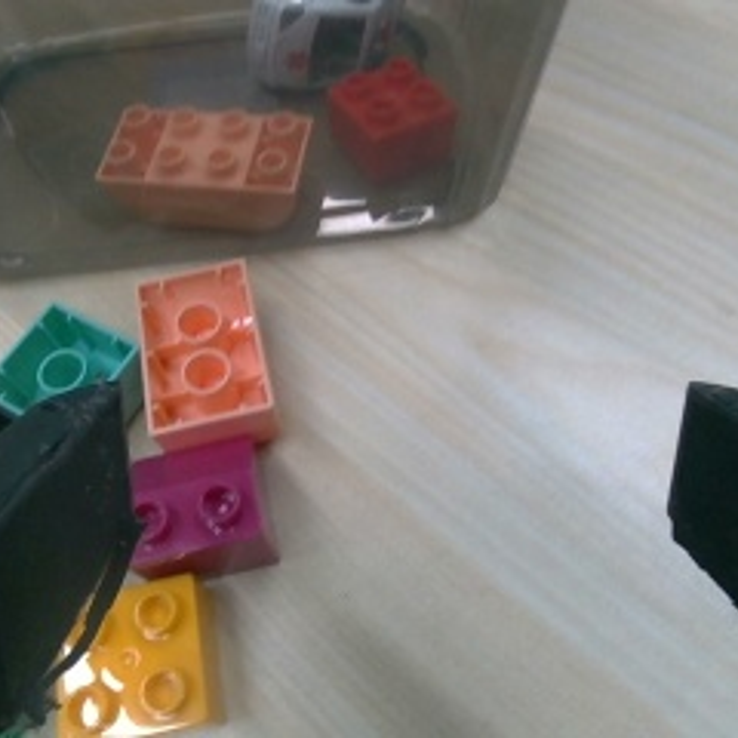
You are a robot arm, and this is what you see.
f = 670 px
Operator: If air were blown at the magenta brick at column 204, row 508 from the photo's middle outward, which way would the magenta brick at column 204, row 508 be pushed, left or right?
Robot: Left
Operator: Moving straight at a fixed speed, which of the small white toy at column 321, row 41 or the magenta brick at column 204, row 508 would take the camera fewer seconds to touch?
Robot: The magenta brick
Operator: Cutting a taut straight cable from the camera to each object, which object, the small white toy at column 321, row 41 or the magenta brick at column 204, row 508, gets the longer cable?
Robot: The small white toy
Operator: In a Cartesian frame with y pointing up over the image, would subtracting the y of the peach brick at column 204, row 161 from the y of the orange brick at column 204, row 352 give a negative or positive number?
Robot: Negative
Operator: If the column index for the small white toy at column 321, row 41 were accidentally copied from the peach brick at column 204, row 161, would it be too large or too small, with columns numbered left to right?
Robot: Too small
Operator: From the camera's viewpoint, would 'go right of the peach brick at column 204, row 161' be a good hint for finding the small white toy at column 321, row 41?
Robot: Yes
